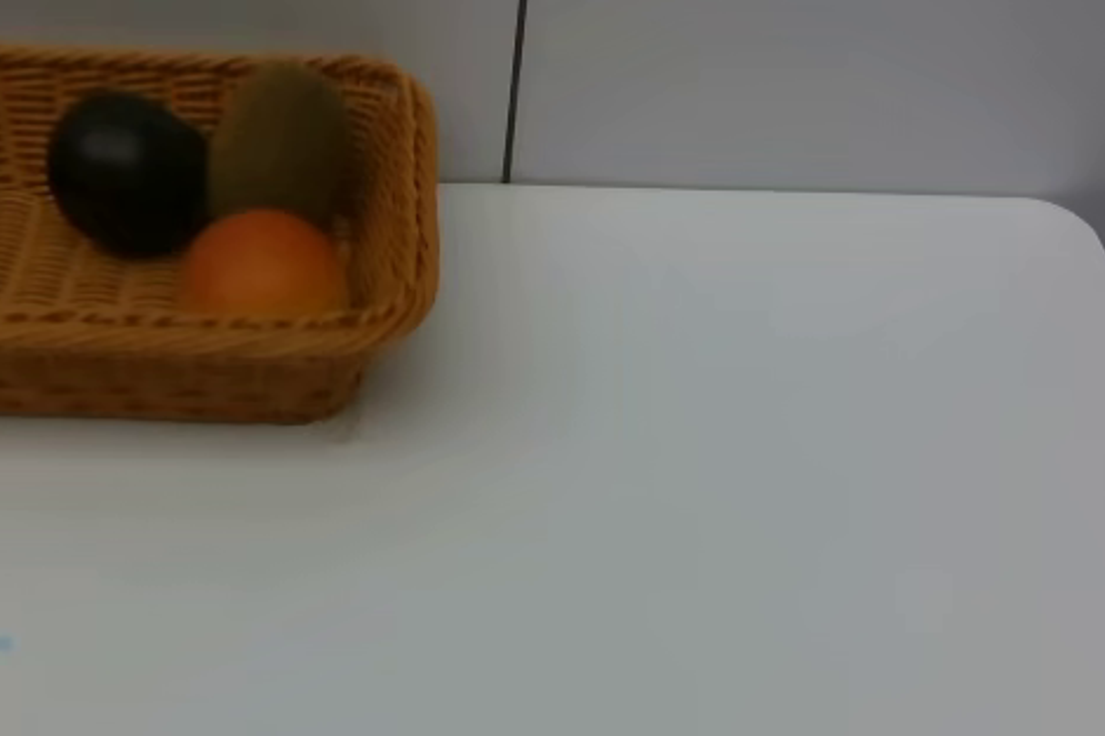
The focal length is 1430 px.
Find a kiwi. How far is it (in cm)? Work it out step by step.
Location: (280, 151)
Edges: (275, 208), (288, 61)
Apparent size = sqrt((288 - 275)^2 + (208 - 61)^2) = 148 px
Actual size ≈ 6.6 cm
Distance from the camera = focal length * actual size / apparent size = 1430 * 6.6 / 148 = 63.8 cm
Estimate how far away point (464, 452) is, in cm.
56.4
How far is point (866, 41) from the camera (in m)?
0.656
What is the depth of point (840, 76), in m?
0.668
